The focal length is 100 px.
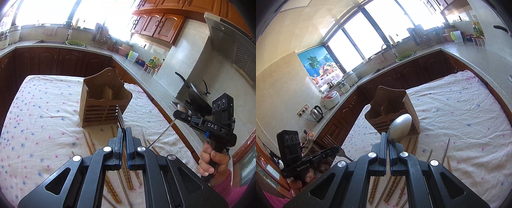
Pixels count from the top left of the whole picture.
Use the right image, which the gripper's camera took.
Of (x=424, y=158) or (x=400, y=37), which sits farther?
(x=400, y=37)

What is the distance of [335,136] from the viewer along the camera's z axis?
109.1 centimetres

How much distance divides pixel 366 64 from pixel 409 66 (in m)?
1.095

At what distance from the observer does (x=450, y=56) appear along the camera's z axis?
700 millimetres

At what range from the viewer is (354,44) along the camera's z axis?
5.884 ft

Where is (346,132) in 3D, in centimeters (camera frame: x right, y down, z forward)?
(-54.2, 31.4, 125.5)

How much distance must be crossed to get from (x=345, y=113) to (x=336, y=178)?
1.381 metres

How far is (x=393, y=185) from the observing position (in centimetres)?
21.7

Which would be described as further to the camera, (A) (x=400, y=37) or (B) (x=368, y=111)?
(A) (x=400, y=37)

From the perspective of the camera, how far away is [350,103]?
1435mm

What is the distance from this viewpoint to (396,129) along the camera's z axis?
0.304ft

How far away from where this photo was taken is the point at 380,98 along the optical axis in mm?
335

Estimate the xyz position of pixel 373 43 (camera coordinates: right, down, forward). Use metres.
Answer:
(-0.265, -1.407, 1.717)

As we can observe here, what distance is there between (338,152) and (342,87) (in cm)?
167.4

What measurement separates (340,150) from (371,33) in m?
2.183

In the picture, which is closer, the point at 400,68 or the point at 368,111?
the point at 368,111

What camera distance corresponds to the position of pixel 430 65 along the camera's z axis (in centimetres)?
109.7

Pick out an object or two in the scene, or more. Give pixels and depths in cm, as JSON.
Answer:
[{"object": "holder", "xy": [384, 109], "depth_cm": 29.9}, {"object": "spoon", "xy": [400, 128], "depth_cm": 9.1}]
